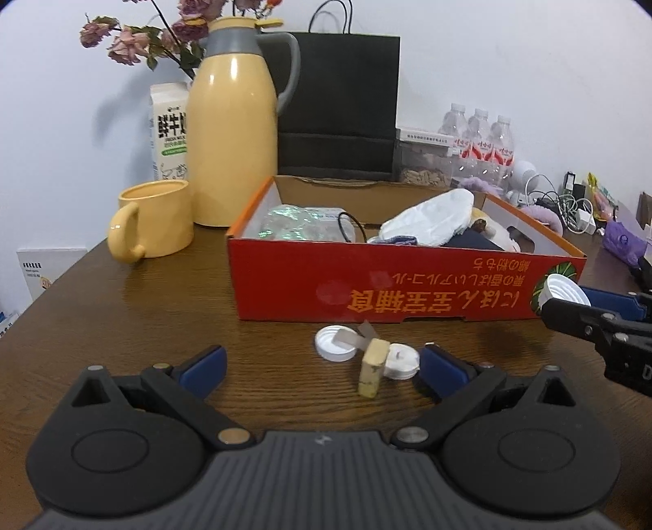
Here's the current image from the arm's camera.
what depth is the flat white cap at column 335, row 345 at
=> About 7.9 inches from the camera.
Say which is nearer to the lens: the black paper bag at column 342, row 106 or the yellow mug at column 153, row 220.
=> The nearer one is the yellow mug.
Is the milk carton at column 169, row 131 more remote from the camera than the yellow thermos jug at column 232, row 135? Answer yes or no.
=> yes
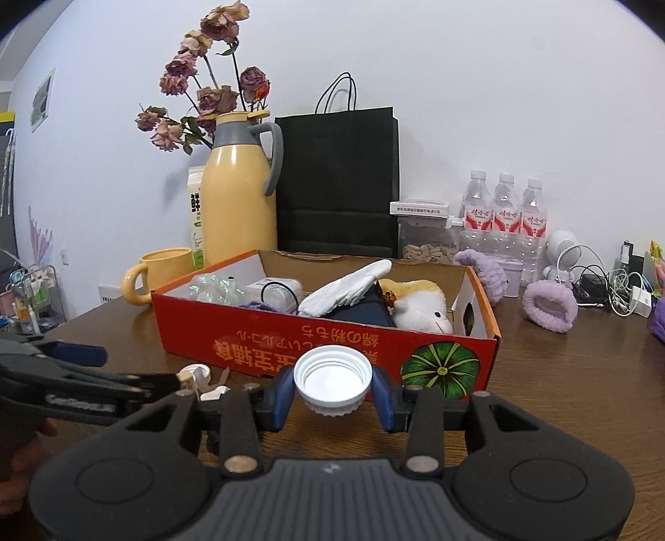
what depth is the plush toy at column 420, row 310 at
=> About 11.3 inches from the camera.
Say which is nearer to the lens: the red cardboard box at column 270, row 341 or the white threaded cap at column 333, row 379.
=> The nearer one is the white threaded cap.
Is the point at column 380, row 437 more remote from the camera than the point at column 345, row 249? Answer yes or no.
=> no
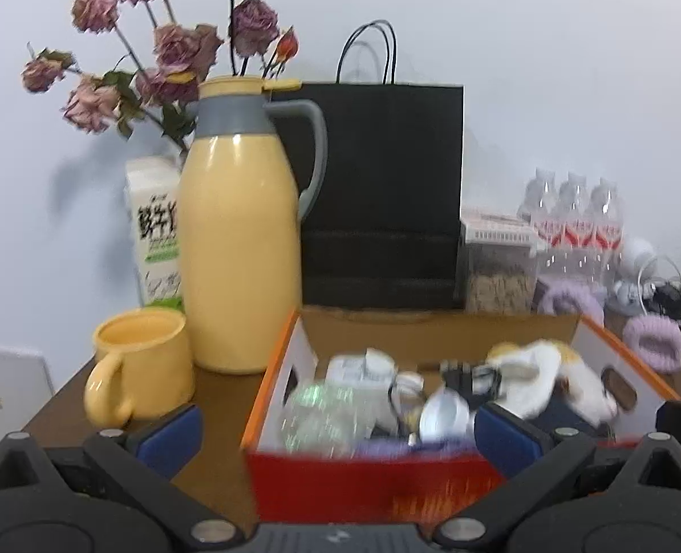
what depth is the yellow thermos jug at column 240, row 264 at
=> About 16.4 inches from the camera.
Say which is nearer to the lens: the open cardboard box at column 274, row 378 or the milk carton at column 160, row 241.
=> The nearer one is the open cardboard box.
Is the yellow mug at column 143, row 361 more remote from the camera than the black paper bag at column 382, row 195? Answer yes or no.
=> no
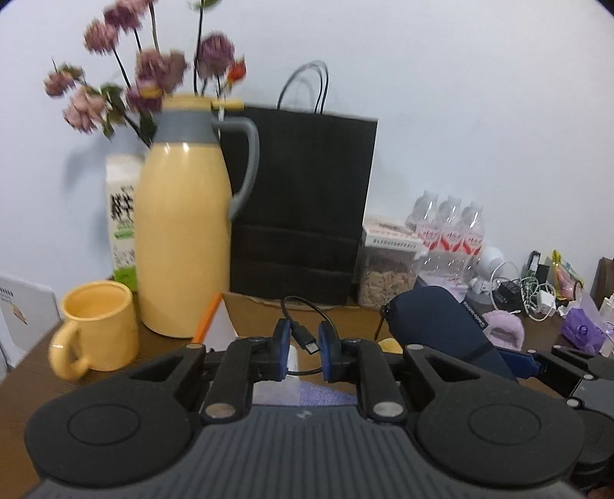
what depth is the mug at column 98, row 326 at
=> About 9.4 inches from the camera.
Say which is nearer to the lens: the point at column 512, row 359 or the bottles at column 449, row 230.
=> The nearer one is the point at column 512, row 359.
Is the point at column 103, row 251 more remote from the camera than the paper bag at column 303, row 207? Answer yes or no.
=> yes
